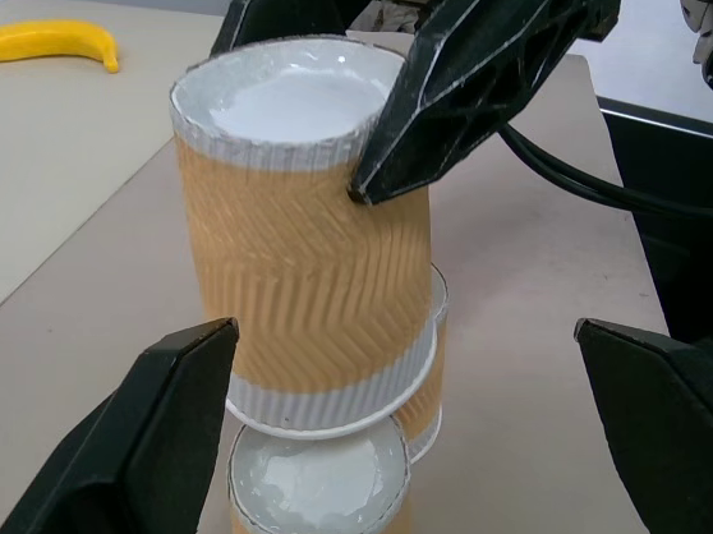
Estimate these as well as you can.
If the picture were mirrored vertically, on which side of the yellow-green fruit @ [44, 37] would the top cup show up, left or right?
right

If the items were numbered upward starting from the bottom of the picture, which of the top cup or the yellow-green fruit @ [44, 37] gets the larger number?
the yellow-green fruit

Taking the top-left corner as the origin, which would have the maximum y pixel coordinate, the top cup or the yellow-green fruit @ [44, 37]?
the top cup

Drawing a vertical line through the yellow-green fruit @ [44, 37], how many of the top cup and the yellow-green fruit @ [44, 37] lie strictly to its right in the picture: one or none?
one

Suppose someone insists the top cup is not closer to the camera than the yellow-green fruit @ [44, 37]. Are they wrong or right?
wrong

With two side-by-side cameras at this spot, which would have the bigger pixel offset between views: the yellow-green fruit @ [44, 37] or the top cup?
the top cup

